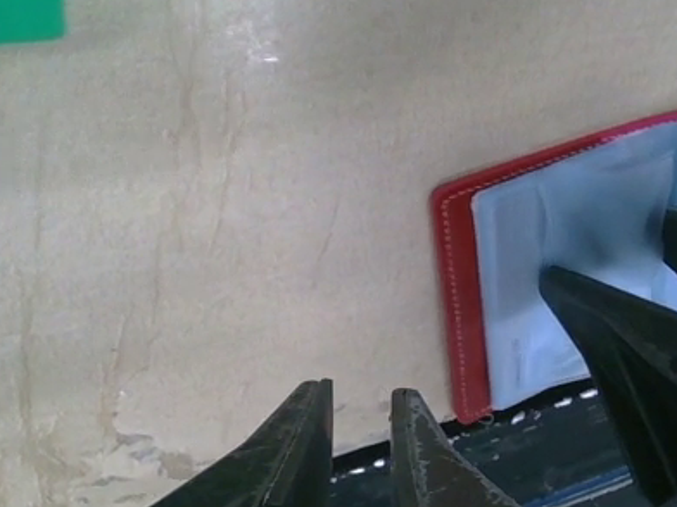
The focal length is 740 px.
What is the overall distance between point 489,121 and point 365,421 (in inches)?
4.57

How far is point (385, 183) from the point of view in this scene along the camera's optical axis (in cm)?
21.2

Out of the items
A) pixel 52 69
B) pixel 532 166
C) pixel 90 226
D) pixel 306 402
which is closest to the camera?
pixel 306 402

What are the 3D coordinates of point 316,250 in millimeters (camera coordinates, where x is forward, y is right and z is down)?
(218, -6, -1)

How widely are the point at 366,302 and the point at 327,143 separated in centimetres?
5.8

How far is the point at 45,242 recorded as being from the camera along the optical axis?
0.625 feet

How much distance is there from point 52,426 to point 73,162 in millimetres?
85

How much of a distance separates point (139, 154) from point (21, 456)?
0.338 ft

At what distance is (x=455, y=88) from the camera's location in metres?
0.20

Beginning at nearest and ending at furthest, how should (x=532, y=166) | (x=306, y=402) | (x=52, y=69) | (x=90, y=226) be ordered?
(x=306, y=402), (x=52, y=69), (x=90, y=226), (x=532, y=166)

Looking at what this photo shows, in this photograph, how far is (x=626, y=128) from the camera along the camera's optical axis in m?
0.23

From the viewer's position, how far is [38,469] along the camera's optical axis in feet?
0.75

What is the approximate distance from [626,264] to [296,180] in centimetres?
12.6

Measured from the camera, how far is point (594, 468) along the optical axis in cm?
32.3

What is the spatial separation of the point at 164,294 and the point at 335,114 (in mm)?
68

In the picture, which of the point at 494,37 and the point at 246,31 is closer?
the point at 246,31

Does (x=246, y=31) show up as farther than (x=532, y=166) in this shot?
No

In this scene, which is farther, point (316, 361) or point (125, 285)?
point (316, 361)

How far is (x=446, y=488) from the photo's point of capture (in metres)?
0.09

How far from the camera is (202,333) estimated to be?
0.22 m

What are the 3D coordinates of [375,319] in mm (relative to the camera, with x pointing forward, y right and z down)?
(239, 12, 21)

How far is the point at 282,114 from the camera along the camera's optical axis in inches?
7.55

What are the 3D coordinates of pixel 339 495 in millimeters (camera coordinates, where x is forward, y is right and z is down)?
(276, 1, 91)
